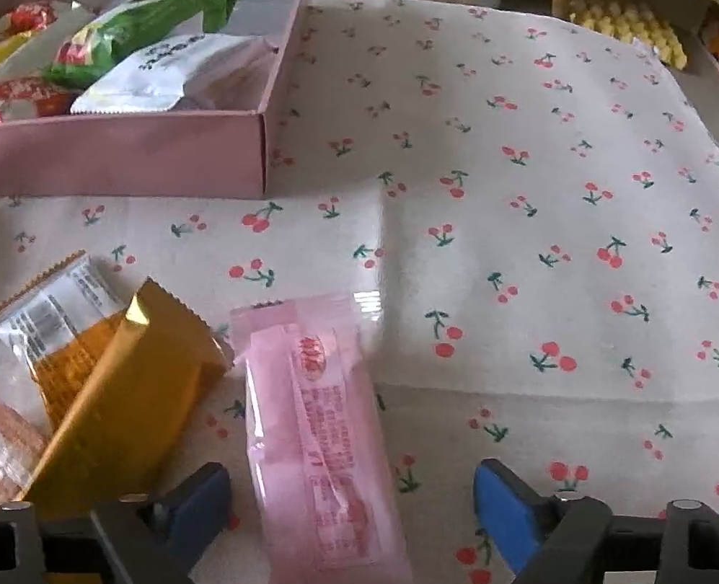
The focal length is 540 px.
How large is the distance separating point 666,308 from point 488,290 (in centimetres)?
7.9

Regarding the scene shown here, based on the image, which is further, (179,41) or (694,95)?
(694,95)

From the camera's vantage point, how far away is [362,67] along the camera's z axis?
285 mm

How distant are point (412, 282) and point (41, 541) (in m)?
0.155

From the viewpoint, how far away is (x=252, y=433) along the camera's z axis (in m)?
0.138

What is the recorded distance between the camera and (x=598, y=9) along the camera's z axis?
1004 mm

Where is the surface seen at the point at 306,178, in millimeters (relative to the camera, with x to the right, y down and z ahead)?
(-23, -49, 230)

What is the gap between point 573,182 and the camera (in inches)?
9.44

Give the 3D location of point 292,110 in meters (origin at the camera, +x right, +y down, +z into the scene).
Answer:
(-0.033, -0.091, 0.259)

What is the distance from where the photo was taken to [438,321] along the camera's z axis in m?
0.190

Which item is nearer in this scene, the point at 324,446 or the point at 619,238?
the point at 324,446

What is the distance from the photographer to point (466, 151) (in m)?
0.247

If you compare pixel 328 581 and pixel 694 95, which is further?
pixel 694 95

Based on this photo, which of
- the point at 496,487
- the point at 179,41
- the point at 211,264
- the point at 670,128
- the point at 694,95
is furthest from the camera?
the point at 694,95

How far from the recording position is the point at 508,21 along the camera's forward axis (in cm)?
33.5

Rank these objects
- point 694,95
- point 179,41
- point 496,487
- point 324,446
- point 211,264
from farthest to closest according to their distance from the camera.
point 694,95 > point 179,41 > point 211,264 > point 324,446 > point 496,487

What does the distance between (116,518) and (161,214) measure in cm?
15.8

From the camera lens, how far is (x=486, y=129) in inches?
10.19

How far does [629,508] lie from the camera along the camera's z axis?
15.2cm

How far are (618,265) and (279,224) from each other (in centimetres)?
14.3

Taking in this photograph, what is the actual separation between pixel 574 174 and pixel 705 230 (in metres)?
0.071

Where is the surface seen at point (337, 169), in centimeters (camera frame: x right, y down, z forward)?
(-1.0, -5.4, 23.4)

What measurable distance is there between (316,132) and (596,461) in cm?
18.7
